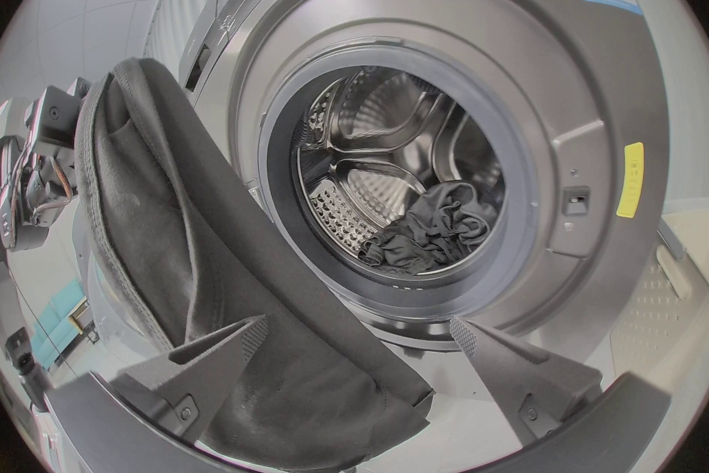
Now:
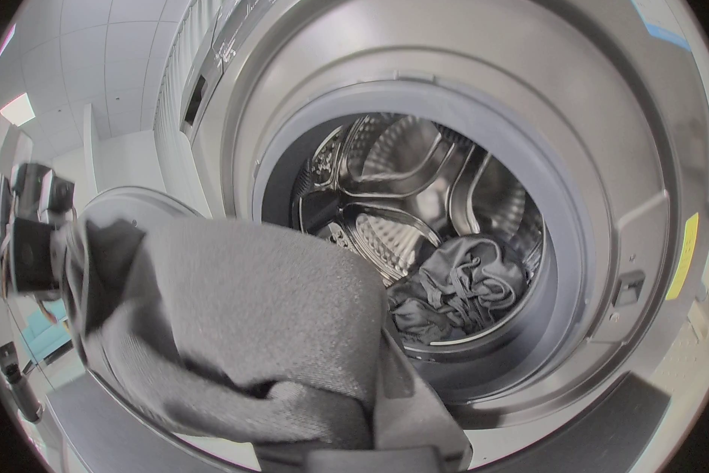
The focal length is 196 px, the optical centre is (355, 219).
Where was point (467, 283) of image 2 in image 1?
[448, 222]
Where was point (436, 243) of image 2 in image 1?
[422, 193]
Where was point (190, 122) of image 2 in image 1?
[191, 88]
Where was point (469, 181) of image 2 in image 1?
[450, 136]
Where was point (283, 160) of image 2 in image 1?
[286, 110]
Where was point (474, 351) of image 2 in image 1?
[455, 275]
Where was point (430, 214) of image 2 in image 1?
[416, 166]
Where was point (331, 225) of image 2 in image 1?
[324, 181]
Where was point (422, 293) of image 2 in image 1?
[409, 234]
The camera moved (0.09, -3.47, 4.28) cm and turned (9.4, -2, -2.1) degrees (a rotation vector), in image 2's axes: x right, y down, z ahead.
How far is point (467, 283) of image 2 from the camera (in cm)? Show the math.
Same point in image 1: (448, 222)
Lens distortion: too large to triangulate
Depth by eye ≈ 27.0 cm
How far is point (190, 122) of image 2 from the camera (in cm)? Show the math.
Same point in image 1: (191, 88)
Lens distortion: too large to triangulate
Depth by eye ≈ 24.7 cm
